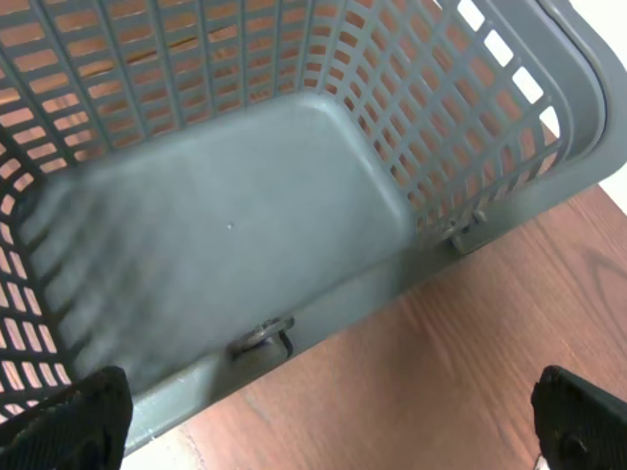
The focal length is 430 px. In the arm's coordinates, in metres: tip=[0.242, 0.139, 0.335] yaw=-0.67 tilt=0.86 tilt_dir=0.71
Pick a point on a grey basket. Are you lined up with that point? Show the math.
Grey basket: at (170, 260)
Where the gripper would land if lowered vertically: (247, 408)
Gap right in the picture ≈ -0.084 m
Gap up in the picture ≈ 0.131 m
Picture right, in the arm's axes = (cos(yaw), sin(yaw)) = (cos(-0.67), sin(-0.67)) = (0.784, -0.621)
Picture up, in the arm's axes = (-sin(yaw), cos(yaw)) = (0.621, 0.784)
Move = gap right × picture right + gap up × picture up = -0.084 × (0.784, -0.621) + 0.131 × (0.621, 0.784) = (0.015, 0.155) m
New position = tip + move = (0.242, 0.139) + (0.015, 0.155) = (0.257, 0.294) m
Length of the move = √(0.015² + 0.155²) = 0.156 m
Lined up (within 0.02 m)? 0.156 ≥ 0.02, so no
